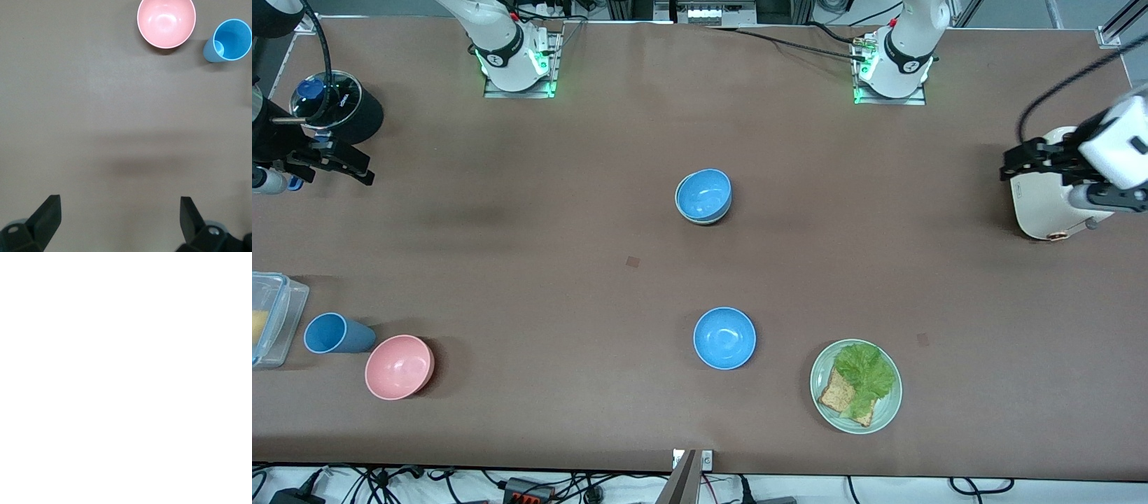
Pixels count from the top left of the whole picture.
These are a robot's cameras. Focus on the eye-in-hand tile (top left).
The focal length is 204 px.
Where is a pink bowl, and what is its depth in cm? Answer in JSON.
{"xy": [166, 21], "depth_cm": 50.1}
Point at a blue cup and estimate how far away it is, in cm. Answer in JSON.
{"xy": [231, 41], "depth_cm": 47.8}
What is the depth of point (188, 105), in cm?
54.3
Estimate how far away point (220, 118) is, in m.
0.549
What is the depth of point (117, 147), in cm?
55.8
